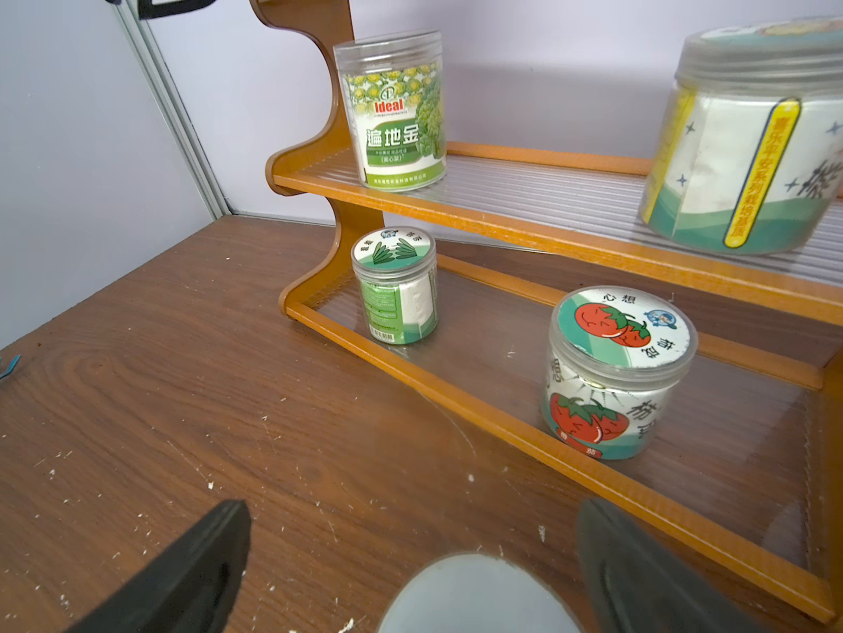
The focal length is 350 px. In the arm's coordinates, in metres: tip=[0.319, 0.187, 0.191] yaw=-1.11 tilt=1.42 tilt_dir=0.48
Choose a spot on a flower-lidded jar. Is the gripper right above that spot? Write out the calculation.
Flower-lidded jar: at (763, 136)
Going straight down, the gripper lands at: (427, 624)
Offset right in the image ≈ 0.172 m
Offset up in the image ≈ 0.126 m
Image right, in the arm's axes = (cos(yaw), sin(yaw)) = (cos(-1.11), sin(-1.11)) = (0.445, -0.896)
Image up, in the arm's axes = (-sin(yaw), cos(yaw)) = (0.896, 0.445)
Move = offset right × image right + offset up × image up = 0.172 × (0.445, -0.896) + 0.126 × (0.896, 0.445) = (0.189, -0.098) m
New position = tip + move = (0.319, 0.187) + (0.189, -0.098) = (0.508, 0.089) m
Distance to move = √(0.189² + (-0.098)²) = 0.213 m
Lined up (within 0.02 m)? 0.213 ≥ 0.02, so no
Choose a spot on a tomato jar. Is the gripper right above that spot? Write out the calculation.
Tomato jar: at (615, 372)
Going straight down, the gripper lands at: (427, 624)
Offset right in the image ≈ 0.120 m
Offset up in the image ≈ 0.108 m
Image right, in the arm's axes = (cos(yaw), sin(yaw)) = (cos(-1.11), sin(-1.11)) = (0.445, -0.896)
Image up, in the arm's axes = (-sin(yaw), cos(yaw)) = (0.896, 0.445)
Move = offset right × image right + offset up × image up = 0.120 × (0.445, -0.896) + 0.108 × (0.896, 0.445) = (0.150, -0.059) m
New position = tip + move = (0.319, 0.187) + (0.150, -0.059) = (0.469, 0.128) m
Distance to move = √(0.150² + (-0.059)²) = 0.161 m
Lined up (within 0.02 m)? 0.161 ≥ 0.02, so no
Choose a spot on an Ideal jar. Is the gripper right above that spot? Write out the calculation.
Ideal jar: at (393, 109)
Going straight down, the gripper lands at: (427, 624)
Offset right in the image ≈ 0.006 m (as if seen from straight overhead; perspective puts the point's pixel left of the landing spot)
Offset up in the image ≈ 0.254 m
Image right, in the arm's axes = (cos(yaw), sin(yaw)) = (cos(-1.11), sin(-1.11)) = (0.445, -0.896)
Image up, in the arm's axes = (-sin(yaw), cos(yaw)) = (0.896, 0.445)
Move = offset right × image right + offset up × image up = 0.006 × (0.445, -0.896) + 0.254 × (0.896, 0.445) = (0.230, 0.108) m
New position = tip + move = (0.319, 0.187) + (0.230, 0.108) = (0.549, 0.295) m
Distance to move = √(0.230² + 0.108²) = 0.254 m
Lined up (within 0.02 m)? 0.254 ≥ 0.02, so no
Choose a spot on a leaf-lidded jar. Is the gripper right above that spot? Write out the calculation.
Leaf-lidded jar: at (393, 284)
Going straight down, the gripper lands at: (427, 624)
Offset right in the image ≈ -0.014 m
Offset up in the image ≈ 0.235 m
Image right, in the arm's axes = (cos(yaw), sin(yaw)) = (cos(-1.11), sin(-1.11)) = (0.445, -0.896)
Image up, in the arm's axes = (-sin(yaw), cos(yaw)) = (0.896, 0.445)
Move = offset right × image right + offset up × image up = -0.014 × (0.445, -0.896) + 0.235 × (0.896, 0.445) = (0.204, 0.117) m
New position = tip + move = (0.319, 0.187) + (0.204, 0.117) = (0.523, 0.304) m
Distance to move = √(0.204² + 0.117²) = 0.235 m
Lined up (within 0.02 m)? 0.235 ≥ 0.02, so no
